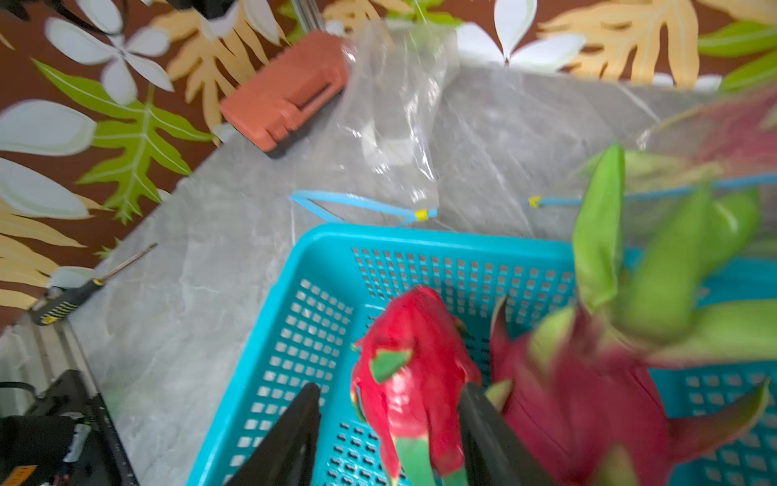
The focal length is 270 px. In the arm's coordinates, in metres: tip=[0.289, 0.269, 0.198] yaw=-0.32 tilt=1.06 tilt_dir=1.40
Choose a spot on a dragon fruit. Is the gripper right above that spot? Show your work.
Dragon fruit: pixel (414, 368)
Spot straight below the gripper: (421, 411)
Gap right in the picture: about -0.002 m
Gap up in the picture: about 0.020 m
Picture right, in the arm's axes = (cos(yaw), sin(yaw)) = (cos(-0.32), sin(-0.32)) = (0.949, -0.315)
Picture up, in the arm's axes = (-sin(yaw), cos(yaw)) = (0.315, 0.949)
Move = gap right * picture right + gap up * picture up = -0.002 * (0.949, -0.315) + 0.020 * (0.315, 0.949) = (0.004, 0.020) m
Target = tip + move = (0.289, 0.269) + (0.004, 0.020) = (0.293, 0.289) m
Length of the move = sqrt(0.004^2 + 0.020^2) = 0.02040 m
Lined up (within 0.02 m)? 0.02040 >= 0.02, so no
